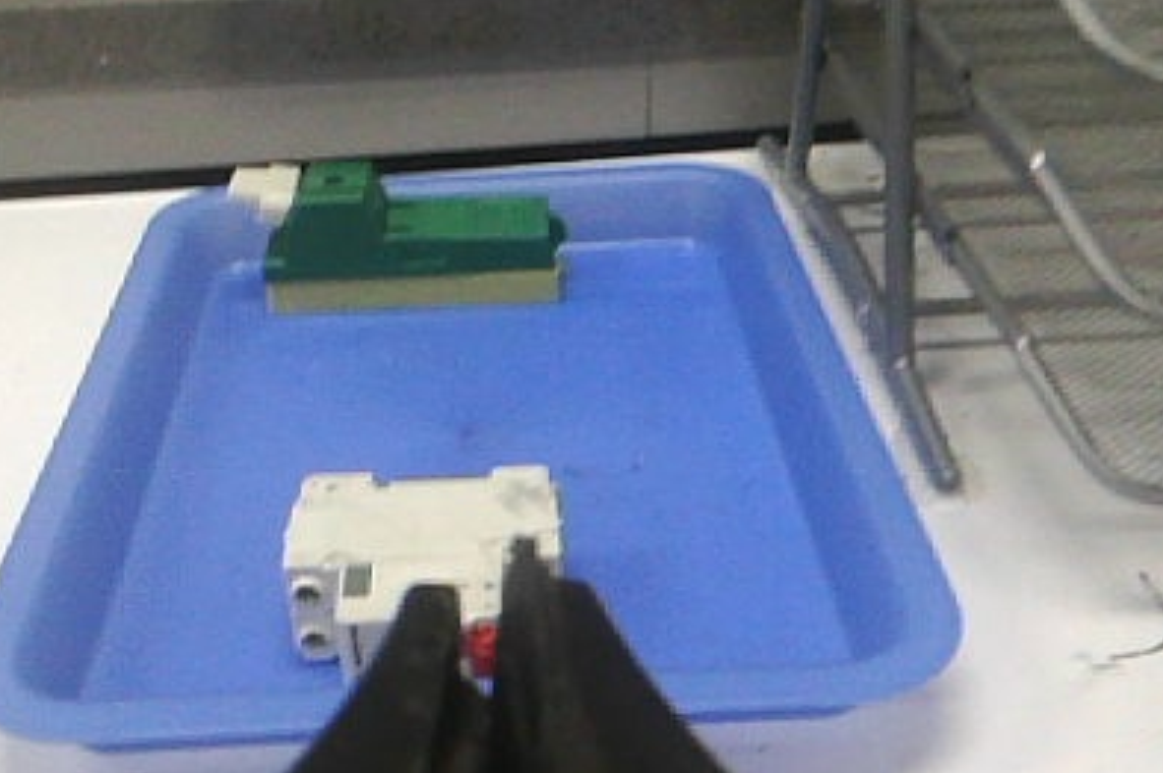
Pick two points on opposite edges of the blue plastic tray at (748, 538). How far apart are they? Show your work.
Actual size ~ 25.9 cm
Edge pixels: (47, 473), (875, 432)
Size in the image = sqrt((875 - 47)**2 + (473 - 432)**2) = 829 px
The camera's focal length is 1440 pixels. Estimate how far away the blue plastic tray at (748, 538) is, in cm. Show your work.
Depth = focal length * actual size / size in the image = 1440 * 25.9 / 829 = 45.0 cm
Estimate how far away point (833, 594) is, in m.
0.424
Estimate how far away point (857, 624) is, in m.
0.405
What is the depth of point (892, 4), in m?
0.473
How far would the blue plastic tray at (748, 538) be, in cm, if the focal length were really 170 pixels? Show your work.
Depth = focal length * actual size / size in the image = 170 * 25.9 / 829 = 5.3 cm
